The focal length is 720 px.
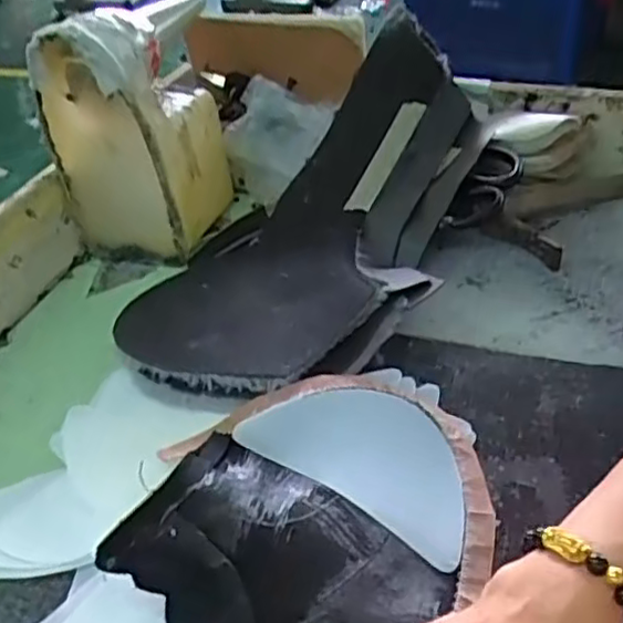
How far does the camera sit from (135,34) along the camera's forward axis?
1.859 ft

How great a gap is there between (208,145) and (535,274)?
0.306 m

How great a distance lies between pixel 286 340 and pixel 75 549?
0.599 ft

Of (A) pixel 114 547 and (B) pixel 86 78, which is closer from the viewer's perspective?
(A) pixel 114 547

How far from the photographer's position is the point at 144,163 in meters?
0.593

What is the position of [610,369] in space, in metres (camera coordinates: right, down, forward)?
(0.197, 0.038, 0.465)

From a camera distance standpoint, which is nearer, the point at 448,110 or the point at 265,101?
the point at 448,110

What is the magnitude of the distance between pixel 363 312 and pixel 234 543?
18.8 centimetres

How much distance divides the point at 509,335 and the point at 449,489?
0.142 m

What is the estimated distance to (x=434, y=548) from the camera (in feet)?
1.237

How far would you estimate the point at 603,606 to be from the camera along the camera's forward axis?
26.7cm

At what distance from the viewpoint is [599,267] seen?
1.789ft

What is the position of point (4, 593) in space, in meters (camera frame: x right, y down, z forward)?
(-0.173, 0.159, 0.405)

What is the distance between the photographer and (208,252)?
0.624m

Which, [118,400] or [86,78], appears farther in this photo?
[86,78]

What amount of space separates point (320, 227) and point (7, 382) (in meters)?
0.280

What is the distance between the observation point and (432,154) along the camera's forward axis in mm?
598

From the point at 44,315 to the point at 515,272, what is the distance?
1.324ft

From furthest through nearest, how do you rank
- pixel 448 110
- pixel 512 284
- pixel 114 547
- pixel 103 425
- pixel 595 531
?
pixel 448 110, pixel 512 284, pixel 103 425, pixel 114 547, pixel 595 531

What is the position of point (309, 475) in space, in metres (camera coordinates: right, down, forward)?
(-0.001, 0.096, 0.417)

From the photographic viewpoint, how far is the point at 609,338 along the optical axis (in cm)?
48.9

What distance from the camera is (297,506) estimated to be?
1.285 ft

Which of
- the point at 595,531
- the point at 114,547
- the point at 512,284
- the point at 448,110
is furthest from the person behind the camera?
the point at 448,110
